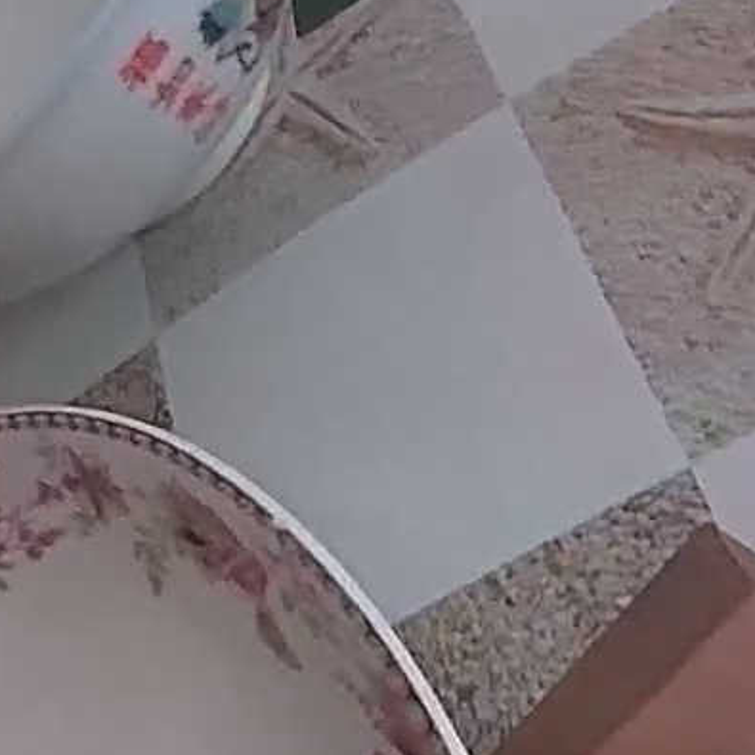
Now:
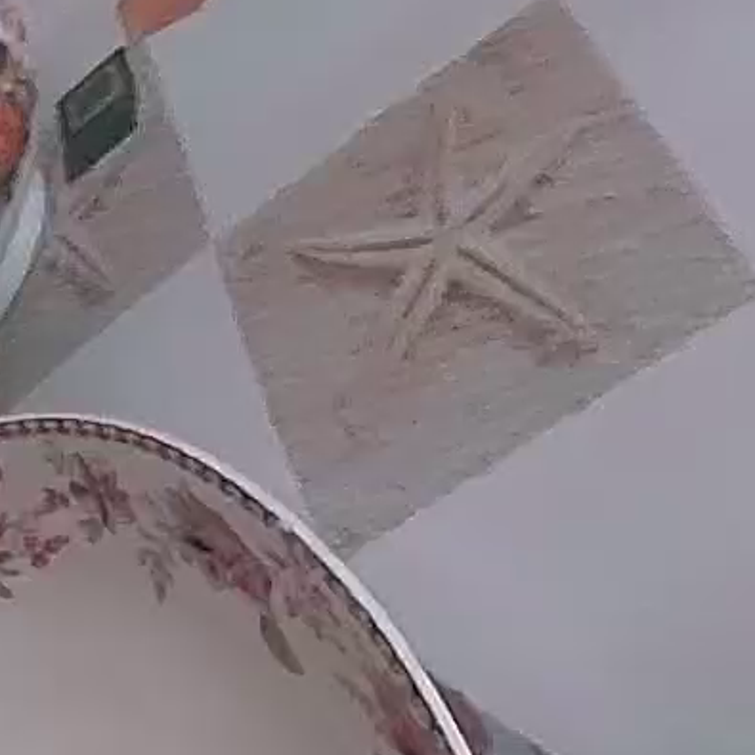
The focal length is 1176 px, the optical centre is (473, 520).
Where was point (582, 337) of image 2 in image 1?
out of view
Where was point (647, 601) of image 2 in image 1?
out of view
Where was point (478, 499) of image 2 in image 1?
out of view
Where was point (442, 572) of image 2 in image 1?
out of view
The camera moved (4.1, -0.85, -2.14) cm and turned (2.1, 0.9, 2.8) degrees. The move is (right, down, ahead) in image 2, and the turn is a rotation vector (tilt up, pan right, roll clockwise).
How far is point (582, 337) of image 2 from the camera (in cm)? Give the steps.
In image 1: out of view, so can't triangulate
Estimated depth ≈ 14.4 cm
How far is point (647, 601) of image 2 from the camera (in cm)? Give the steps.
In image 1: out of view, so can't triangulate
Estimated depth ≈ 13.2 cm
